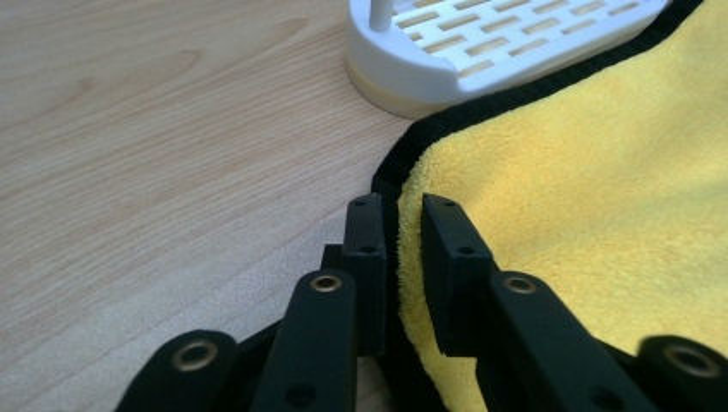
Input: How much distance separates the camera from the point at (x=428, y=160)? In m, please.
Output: Depth: 0.113 m.
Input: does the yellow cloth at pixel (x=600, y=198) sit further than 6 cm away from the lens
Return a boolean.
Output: true
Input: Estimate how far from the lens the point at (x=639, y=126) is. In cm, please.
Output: I'd say 14.4 cm.
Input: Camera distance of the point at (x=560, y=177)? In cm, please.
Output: Approximately 11.8 cm.
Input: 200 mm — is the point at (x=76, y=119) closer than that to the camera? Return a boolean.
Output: true
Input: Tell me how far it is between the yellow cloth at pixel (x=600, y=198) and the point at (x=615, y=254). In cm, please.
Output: approx 2.2 cm
